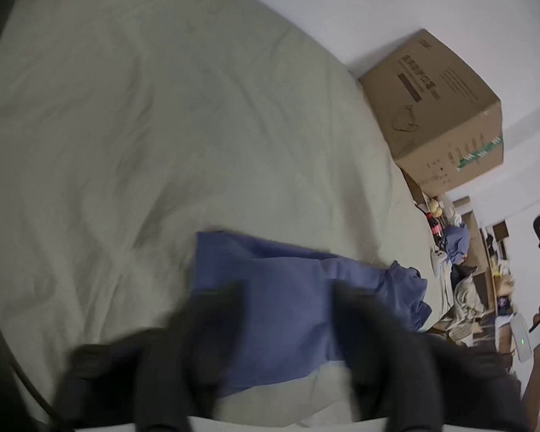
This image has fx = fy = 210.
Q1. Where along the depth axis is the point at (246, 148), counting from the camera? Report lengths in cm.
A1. 25.9 cm.

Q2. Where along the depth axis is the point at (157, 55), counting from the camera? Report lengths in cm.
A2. 21.2 cm.

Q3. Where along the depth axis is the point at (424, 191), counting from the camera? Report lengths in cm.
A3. 89.7 cm.

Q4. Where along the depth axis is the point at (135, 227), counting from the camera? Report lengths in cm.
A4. 15.6 cm.

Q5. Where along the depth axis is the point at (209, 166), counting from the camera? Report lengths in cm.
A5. 21.8 cm.

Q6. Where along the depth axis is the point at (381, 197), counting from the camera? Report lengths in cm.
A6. 47.6 cm.

